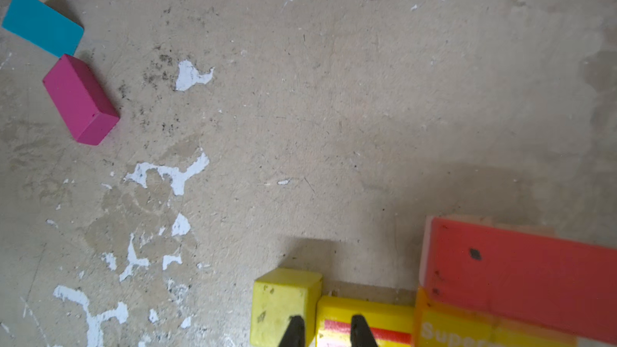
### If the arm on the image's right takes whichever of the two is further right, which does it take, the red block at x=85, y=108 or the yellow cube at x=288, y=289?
the yellow cube

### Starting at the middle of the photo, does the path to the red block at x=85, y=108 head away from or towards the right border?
away from

